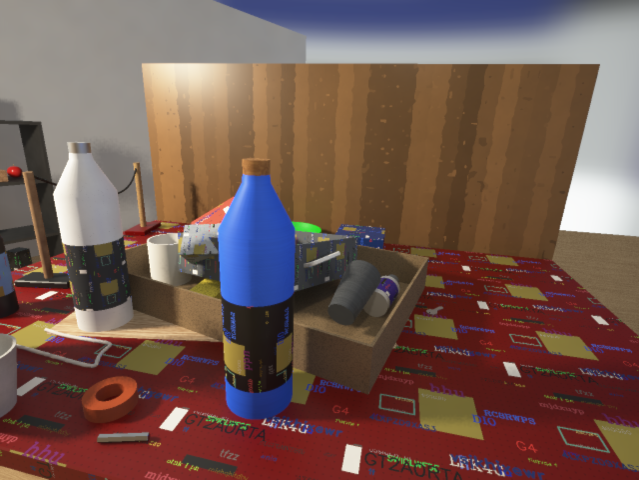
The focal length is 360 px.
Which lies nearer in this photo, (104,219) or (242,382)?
(242,382)

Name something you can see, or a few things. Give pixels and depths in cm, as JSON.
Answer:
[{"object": "mug", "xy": [166, 260], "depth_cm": 76.5}, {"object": "cup", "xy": [353, 291], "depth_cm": 60.8}]

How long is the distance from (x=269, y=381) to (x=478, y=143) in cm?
91.7

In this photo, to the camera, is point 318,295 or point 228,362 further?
point 318,295

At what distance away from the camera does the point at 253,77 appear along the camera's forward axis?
1.126 meters

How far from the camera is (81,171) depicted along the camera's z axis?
55.2 centimetres

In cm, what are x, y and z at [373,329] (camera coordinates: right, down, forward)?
(9.8, 16.1, 64.7)

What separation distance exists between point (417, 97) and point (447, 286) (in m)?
0.556

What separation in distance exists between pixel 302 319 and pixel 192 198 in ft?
2.663

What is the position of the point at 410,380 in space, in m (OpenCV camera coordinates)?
(0.133, 0.205, 0.523)

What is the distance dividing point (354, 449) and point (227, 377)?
0.174 meters

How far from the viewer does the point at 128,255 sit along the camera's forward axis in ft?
2.610

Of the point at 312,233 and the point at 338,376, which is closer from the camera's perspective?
the point at 338,376

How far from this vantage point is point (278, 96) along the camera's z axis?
112.5 cm

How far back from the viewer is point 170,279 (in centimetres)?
77.9

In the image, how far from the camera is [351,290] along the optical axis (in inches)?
23.97

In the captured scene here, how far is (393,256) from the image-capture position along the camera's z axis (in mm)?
845

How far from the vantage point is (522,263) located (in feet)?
3.345
